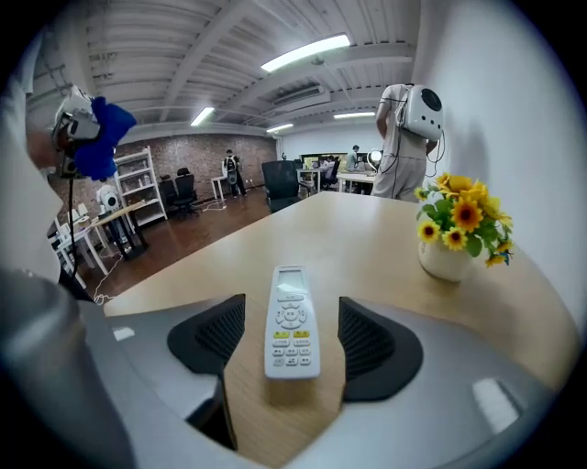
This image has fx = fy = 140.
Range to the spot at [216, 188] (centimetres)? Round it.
444 cm

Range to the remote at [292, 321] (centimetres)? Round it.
14 cm

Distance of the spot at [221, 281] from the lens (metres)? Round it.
0.21 m

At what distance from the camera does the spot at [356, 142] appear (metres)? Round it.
4.00 m

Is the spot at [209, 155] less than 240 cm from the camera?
no

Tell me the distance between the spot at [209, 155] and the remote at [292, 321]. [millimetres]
5398 mm

